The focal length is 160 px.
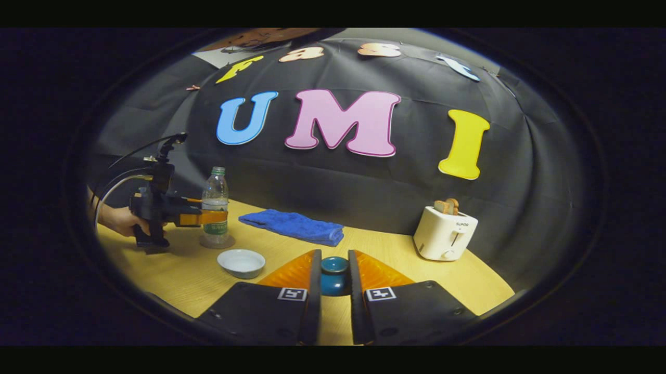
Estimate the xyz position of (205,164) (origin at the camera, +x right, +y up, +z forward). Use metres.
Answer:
(-0.643, 0.201, 0.558)

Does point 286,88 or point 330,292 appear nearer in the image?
point 330,292

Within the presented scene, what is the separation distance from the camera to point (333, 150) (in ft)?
1.65

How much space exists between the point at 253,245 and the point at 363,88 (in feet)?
2.17

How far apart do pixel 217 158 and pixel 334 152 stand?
591mm

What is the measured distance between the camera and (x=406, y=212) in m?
0.51

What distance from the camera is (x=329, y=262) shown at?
0.12 m

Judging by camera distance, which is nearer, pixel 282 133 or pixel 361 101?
pixel 361 101

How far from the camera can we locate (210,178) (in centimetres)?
25.9

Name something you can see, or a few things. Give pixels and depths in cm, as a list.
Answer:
- dark blue teacup (334, 278): 11.0 cm
- bowl (241, 262): 23.6 cm
- coaster (217, 241): 28.6 cm
- towel (292, 226): 50.5 cm
- bottle (215, 200): 26.1 cm
- toaster (445, 234): 30.1 cm

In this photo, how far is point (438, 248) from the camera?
1.026 ft

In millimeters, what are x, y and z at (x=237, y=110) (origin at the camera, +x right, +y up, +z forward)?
(-464, 487, 514)

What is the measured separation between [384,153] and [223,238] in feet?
1.77

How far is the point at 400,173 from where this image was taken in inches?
18.66

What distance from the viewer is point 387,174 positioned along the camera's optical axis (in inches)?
19.15

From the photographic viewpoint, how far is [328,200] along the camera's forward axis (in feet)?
1.85

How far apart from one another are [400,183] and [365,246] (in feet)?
0.84

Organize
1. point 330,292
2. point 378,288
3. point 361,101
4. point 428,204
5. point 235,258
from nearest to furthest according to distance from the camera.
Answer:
point 378,288 → point 330,292 → point 235,258 → point 361,101 → point 428,204
